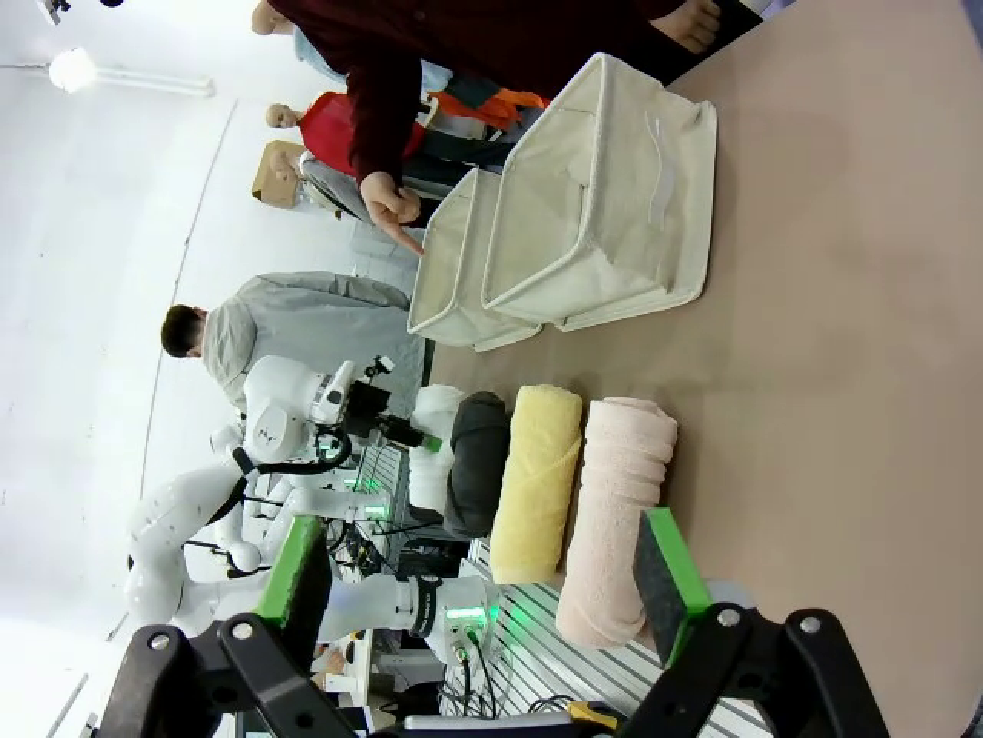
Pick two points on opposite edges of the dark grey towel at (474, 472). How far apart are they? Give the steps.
Real span ~ 21.2 cm
Edge pixels: (466, 536), (486, 392)
Span in pixels = sqrt((486 - 466)**2 + (536 - 392)**2) = 145 px
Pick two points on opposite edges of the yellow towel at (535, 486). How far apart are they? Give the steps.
Real span ~ 21.8 cm
Edge pixels: (519, 584), (553, 388)
Span in pixels = sqrt((553 - 519)**2 + (584 - 388)**2) = 199 px
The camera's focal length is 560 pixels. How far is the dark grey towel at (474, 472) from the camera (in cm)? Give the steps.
Depth = focal length * real span / span in pixels = 560 * 21.2 / 145 = 81.9 cm
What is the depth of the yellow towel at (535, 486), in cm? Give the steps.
Depth = focal length * real span / span in pixels = 560 * 21.8 / 199 = 61.3 cm
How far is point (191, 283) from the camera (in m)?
4.397
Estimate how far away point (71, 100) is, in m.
3.734
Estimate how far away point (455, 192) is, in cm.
86.0
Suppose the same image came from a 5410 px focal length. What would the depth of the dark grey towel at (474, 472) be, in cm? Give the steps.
Depth = focal length * real span / span in pixels = 5410 * 21.2 / 145 = 791.0 cm
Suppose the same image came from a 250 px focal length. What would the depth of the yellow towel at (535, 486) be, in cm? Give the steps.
Depth = focal length * real span / span in pixels = 250 * 21.8 / 199 = 27.4 cm
